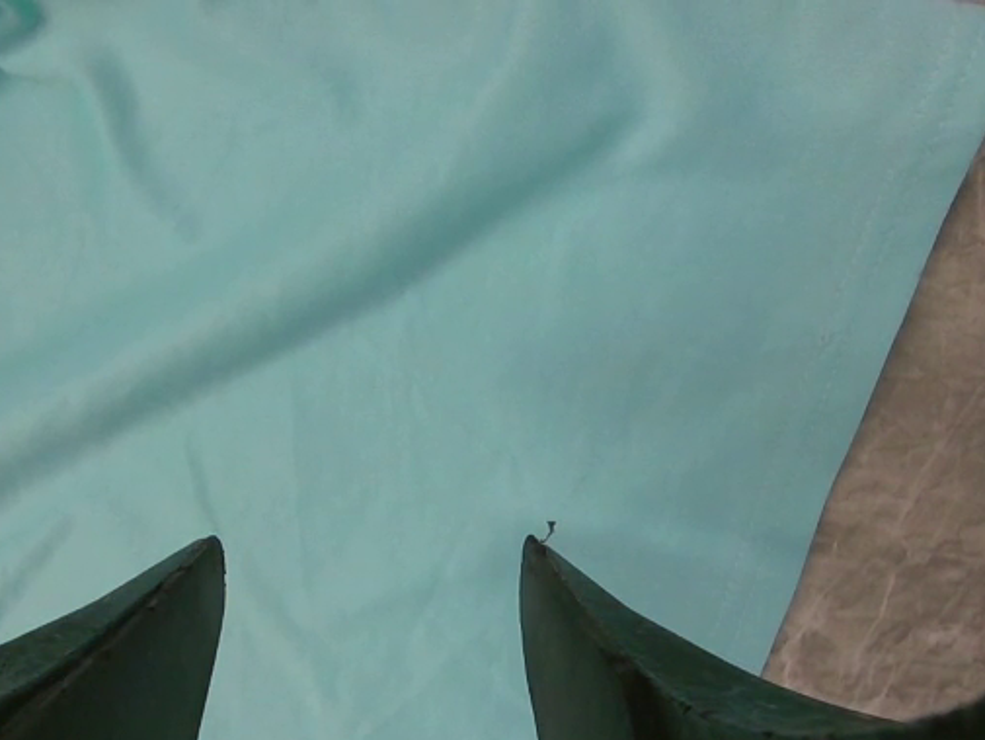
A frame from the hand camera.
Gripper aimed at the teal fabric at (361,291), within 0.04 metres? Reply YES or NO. YES.
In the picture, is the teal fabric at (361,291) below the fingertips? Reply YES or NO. NO.
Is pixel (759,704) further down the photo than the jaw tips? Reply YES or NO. YES.
